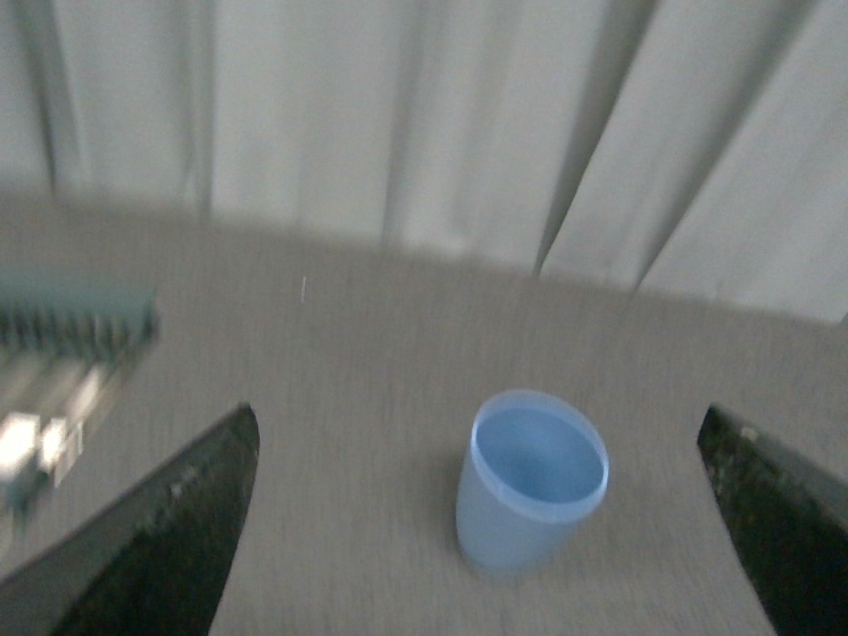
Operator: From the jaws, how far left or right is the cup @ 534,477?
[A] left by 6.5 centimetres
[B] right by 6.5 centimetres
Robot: [B]
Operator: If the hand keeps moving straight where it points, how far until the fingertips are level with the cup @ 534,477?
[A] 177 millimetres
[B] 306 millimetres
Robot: [A]
